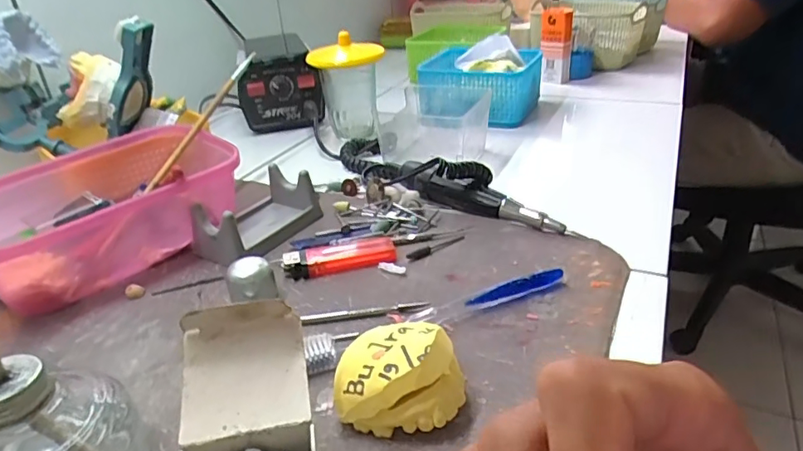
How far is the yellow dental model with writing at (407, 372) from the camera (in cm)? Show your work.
Opposite edges: (333, 379), (465, 379)
True span across the line of sight: about 6.5 cm
Apparent span = 465 - 333 = 132 px
Focal length: about 540 px
Distance from the camera = focal length * true span / apparent span = 540 * 6.5 / 132 = 26.6 cm
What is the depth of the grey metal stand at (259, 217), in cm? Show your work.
Opposite edges: (192, 248), (312, 185)
True span across the line of sight: about 10.9 cm
Apparent span = sqrt((312 - 192)^2 + (248 - 185)^2) = 136 px
Distance from the camera = focal length * true span / apparent span = 540 * 10.9 / 136 = 43.3 cm
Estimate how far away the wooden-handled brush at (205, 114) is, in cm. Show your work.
Opposite edges: (253, 52), (147, 193)
True span across the line of sight: about 15.5 cm
Apparent span = sqrt((253 - 147)^2 + (193 - 52)^2) = 176 px
Distance from the camera = focal length * true span / apparent span = 540 * 15.5 / 176 = 47.6 cm
